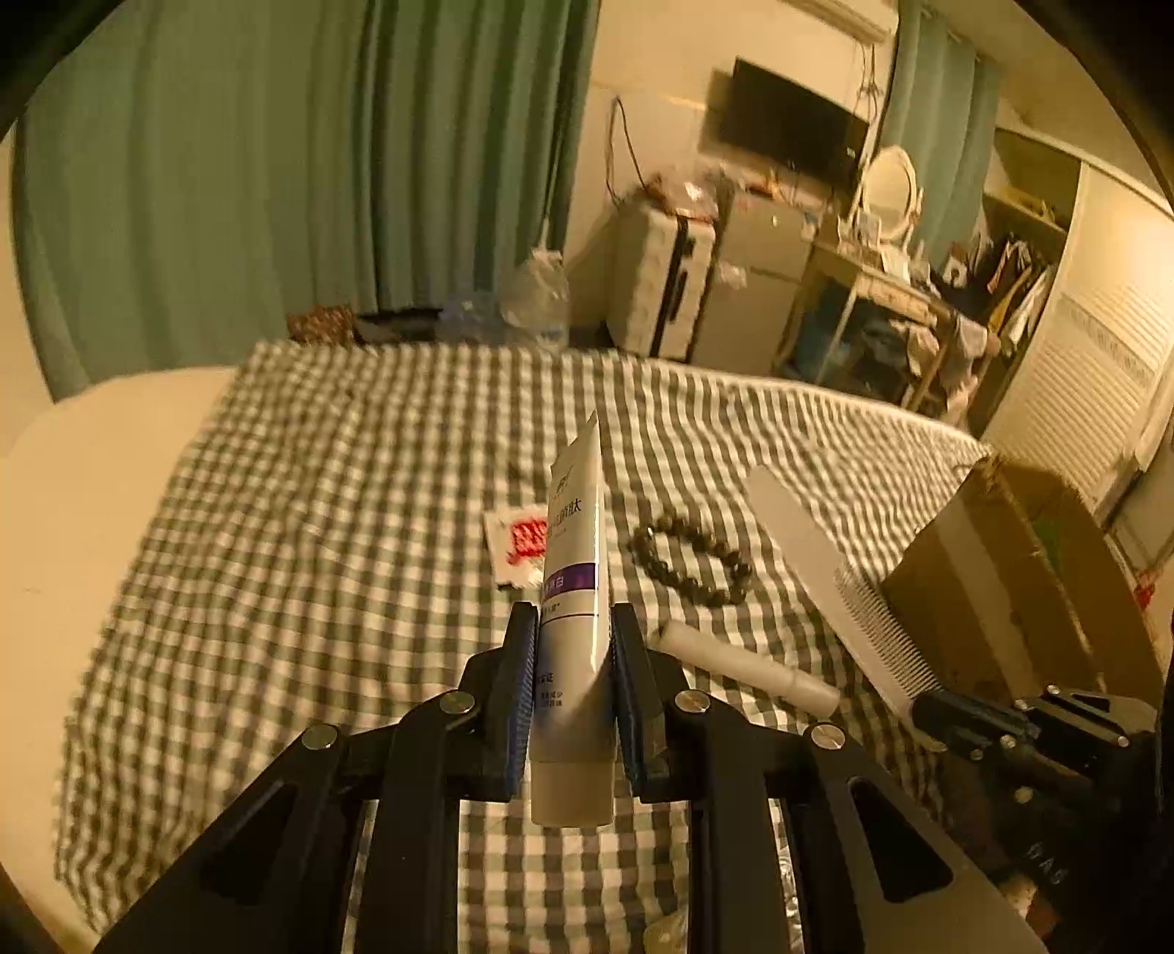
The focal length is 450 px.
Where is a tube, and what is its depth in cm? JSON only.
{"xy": [572, 730], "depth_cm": 9.3}
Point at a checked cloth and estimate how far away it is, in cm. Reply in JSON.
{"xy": [312, 574], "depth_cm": 25.2}
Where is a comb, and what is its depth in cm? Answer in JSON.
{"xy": [886, 643], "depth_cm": 13.4}
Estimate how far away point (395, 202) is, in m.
1.506
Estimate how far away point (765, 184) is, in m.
1.452
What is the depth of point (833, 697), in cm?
22.7
